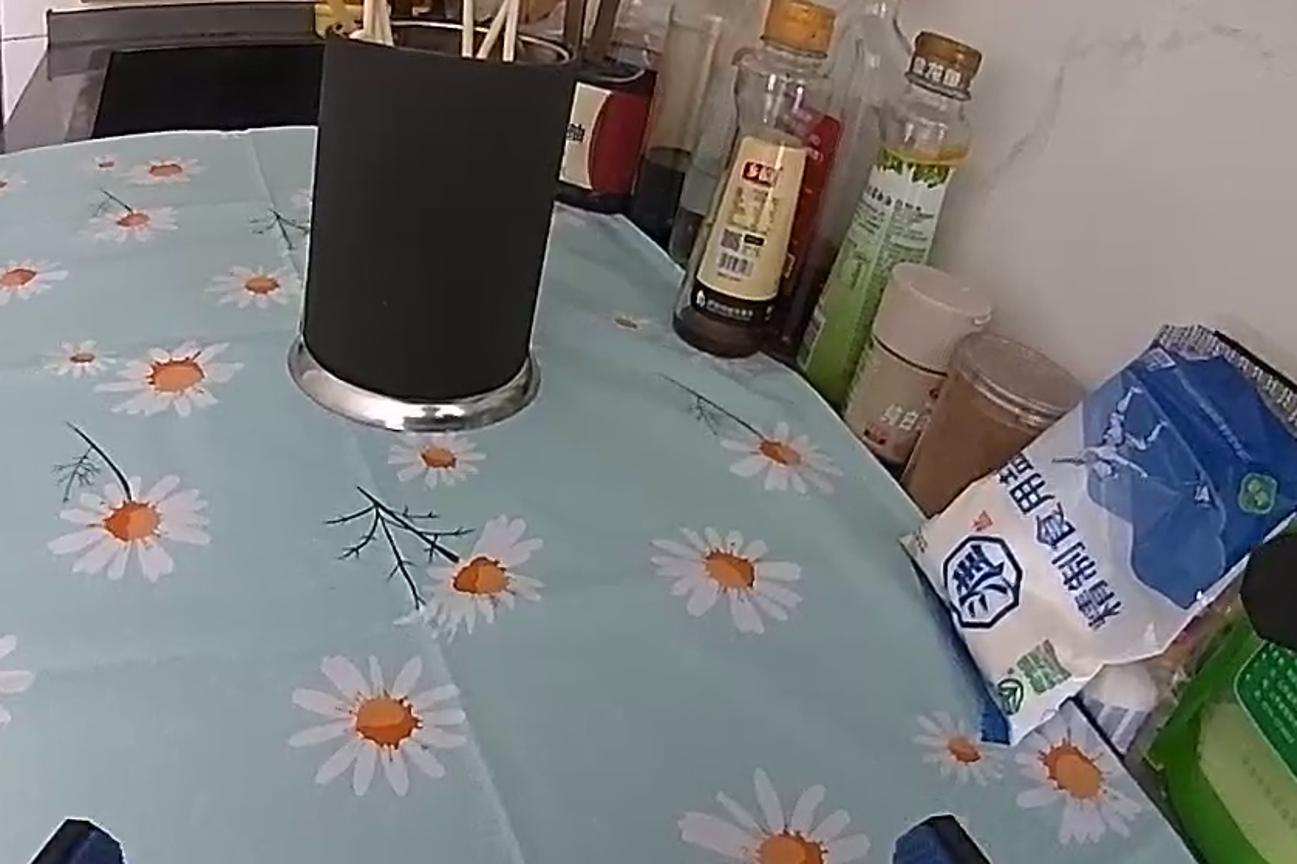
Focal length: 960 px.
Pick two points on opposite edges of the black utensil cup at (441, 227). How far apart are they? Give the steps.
Real size ≈ 10.0 cm
Edges: (312, 214), (546, 238)
Apparent size = √((546 - 312)² + (238 - 214)²) = 235 px
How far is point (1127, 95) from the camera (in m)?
0.332
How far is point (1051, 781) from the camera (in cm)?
31.1
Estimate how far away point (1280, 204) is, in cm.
27.4
